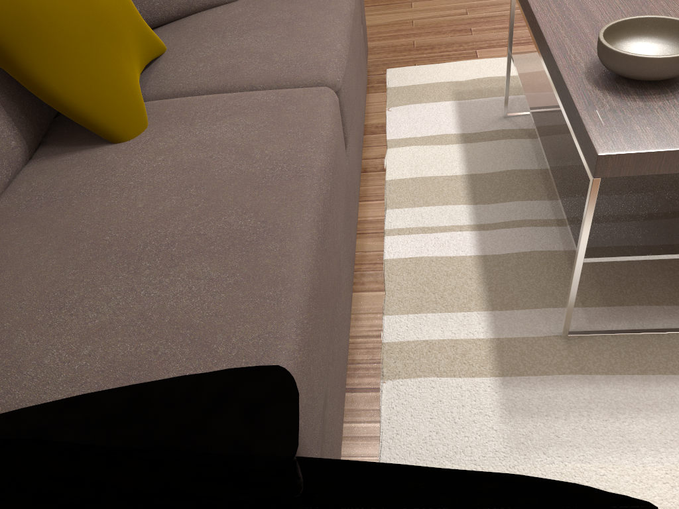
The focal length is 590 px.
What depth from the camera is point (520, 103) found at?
2358 millimetres

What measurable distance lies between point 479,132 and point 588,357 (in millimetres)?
1077

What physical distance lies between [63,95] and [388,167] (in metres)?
1.16

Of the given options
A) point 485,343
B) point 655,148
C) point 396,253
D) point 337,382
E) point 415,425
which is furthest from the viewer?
point 396,253

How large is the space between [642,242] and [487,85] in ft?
4.40

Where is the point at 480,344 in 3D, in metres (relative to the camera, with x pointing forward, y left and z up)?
(1.51, -0.36, -0.23)

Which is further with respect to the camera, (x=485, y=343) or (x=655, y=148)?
(x=485, y=343)

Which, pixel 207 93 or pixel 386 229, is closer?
pixel 207 93

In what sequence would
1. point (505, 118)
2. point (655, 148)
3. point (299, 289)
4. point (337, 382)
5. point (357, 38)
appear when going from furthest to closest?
point (505, 118) → point (357, 38) → point (337, 382) → point (655, 148) → point (299, 289)

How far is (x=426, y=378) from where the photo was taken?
1.46 m

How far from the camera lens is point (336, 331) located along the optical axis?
129cm

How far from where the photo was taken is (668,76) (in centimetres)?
124

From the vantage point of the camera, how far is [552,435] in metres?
1.31

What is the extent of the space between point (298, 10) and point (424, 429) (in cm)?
133

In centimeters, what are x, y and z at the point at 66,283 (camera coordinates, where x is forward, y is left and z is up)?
(103, 48, -5)

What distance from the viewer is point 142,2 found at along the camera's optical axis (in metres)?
1.78

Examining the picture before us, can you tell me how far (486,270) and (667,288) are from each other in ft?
1.55

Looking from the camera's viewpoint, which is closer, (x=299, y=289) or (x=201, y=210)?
(x=299, y=289)

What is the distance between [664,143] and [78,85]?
4.04 feet

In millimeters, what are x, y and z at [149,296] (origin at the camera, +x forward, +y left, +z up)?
(981, 317, -70)

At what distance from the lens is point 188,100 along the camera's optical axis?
152cm

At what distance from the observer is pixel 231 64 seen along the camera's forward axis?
5.40 feet

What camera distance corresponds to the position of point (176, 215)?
1120 millimetres
